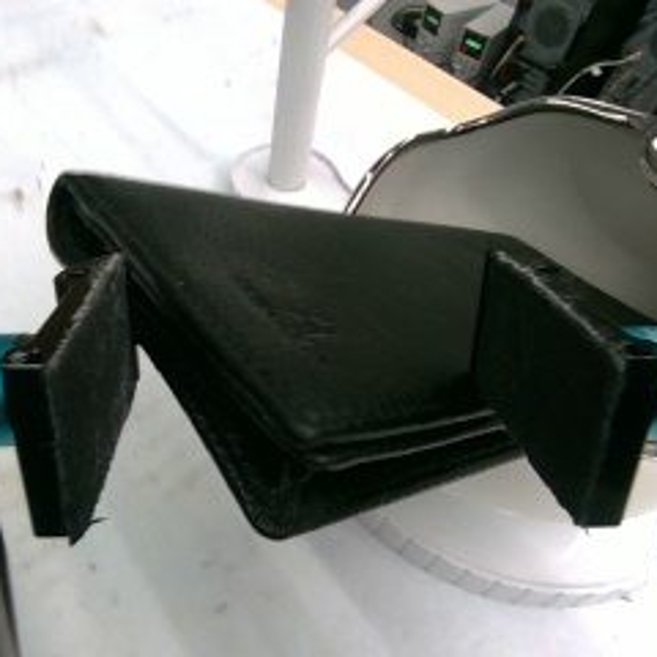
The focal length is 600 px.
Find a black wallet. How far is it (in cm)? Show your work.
Position in the image: (302, 376)
Endpoints: (147, 351), (648, 424)
Size in pixels = √((648 − 147)² + (424 − 351)²) = 506 px
Actual size ≈ 9.0 cm
Depth = focal length × actual size / size in pixels = 600 × 9.0 / 506 = 10.7 cm
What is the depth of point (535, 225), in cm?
21.5
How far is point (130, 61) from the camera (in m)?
0.39
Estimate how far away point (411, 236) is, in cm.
17.4
